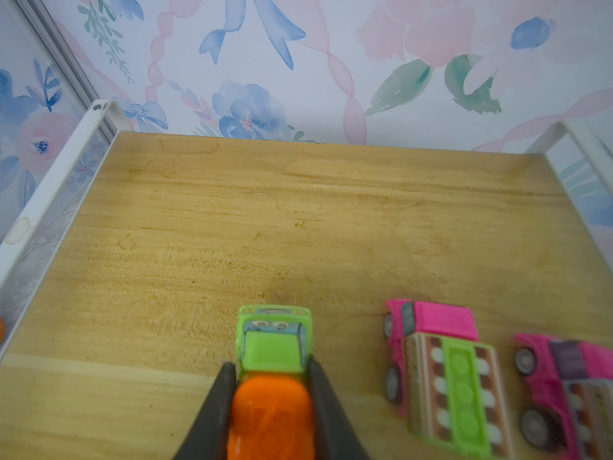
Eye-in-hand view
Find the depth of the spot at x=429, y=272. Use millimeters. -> 142
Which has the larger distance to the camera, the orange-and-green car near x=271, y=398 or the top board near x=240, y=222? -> top board
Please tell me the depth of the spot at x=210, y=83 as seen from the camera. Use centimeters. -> 42.8
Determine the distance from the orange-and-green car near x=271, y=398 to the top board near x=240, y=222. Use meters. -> 0.090
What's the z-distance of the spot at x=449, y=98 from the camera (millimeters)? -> 355
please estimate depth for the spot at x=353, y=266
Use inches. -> 5.5
